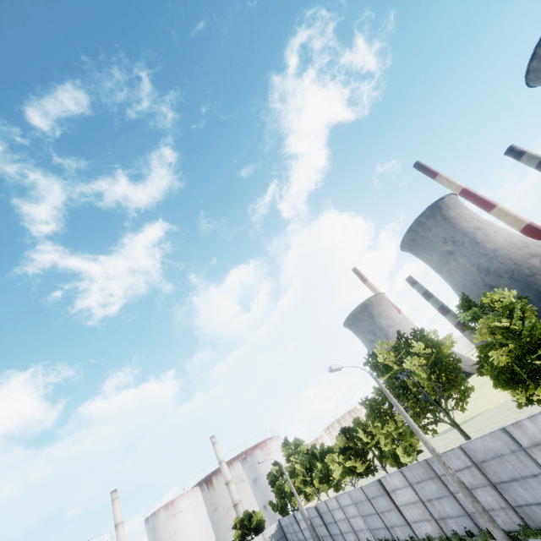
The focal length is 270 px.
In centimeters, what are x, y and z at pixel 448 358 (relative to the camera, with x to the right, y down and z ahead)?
(1350, 670, 2052)

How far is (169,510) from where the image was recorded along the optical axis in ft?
200

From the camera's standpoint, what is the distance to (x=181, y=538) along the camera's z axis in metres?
58.1

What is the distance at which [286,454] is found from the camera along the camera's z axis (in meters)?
37.3

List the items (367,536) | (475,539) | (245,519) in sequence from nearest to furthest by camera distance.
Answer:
(475,539) → (367,536) → (245,519)

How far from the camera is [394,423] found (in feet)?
60.8

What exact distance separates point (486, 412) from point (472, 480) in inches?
1190

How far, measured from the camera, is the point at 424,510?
671 inches

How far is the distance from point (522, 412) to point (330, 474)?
67.9 feet

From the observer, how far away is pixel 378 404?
60.5 ft

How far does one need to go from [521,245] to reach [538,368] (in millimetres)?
83899

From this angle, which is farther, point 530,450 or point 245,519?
point 245,519

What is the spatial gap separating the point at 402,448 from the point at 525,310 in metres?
17.4

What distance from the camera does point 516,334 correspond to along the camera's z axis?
12.7m

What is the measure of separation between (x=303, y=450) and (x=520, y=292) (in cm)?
6879

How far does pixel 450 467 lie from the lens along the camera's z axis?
13555 mm

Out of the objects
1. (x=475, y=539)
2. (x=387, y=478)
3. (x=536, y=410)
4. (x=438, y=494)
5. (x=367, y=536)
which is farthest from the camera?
(x=536, y=410)

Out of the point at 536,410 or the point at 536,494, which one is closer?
the point at 536,494

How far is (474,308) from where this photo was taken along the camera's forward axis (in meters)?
14.0

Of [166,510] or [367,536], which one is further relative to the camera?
[166,510]

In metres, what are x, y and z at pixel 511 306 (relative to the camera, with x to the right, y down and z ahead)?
(11.65, 1.73, 13.06)

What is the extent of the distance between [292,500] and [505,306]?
116 ft

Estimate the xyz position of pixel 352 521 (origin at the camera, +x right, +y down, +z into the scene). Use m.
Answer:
(7.34, 22.62, 24.33)
